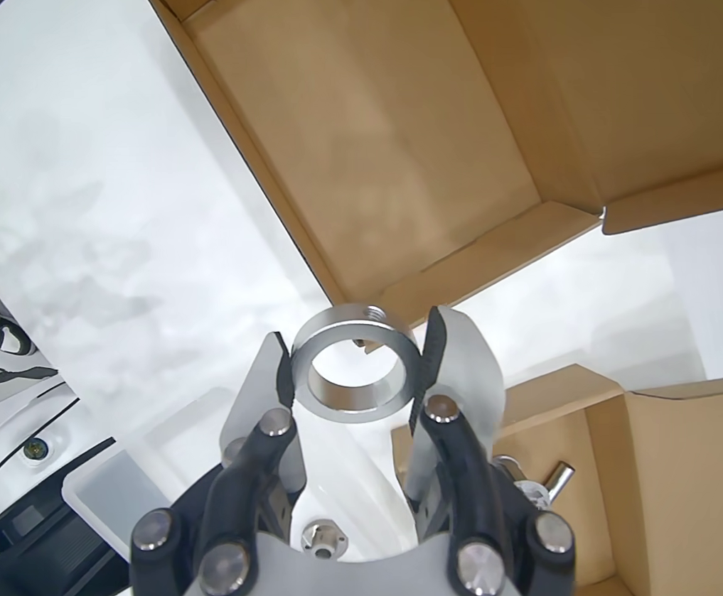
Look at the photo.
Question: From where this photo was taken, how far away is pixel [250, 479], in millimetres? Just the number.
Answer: 70

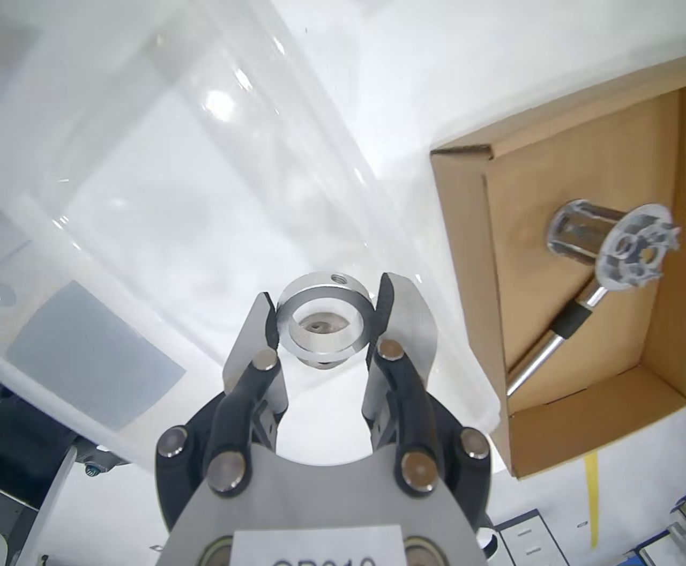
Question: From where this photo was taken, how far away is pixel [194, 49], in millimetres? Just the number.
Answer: 139

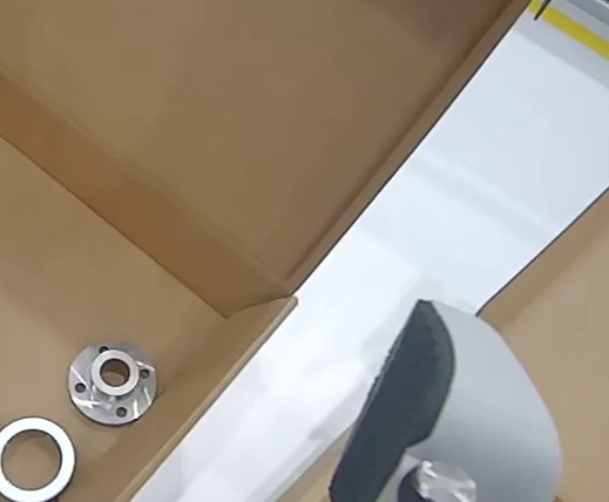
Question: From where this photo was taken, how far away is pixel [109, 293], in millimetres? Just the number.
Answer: 366

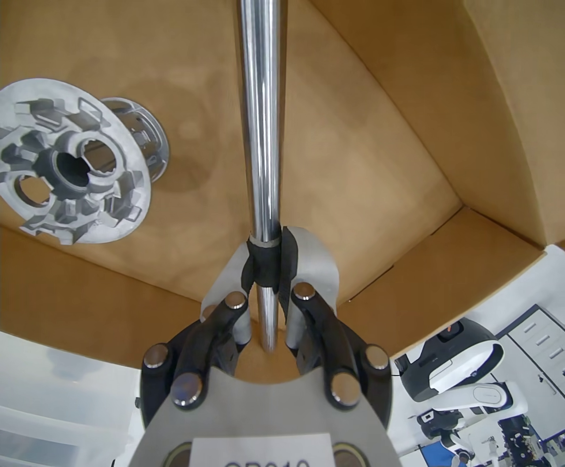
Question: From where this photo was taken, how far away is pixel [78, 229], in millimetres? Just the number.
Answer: 81

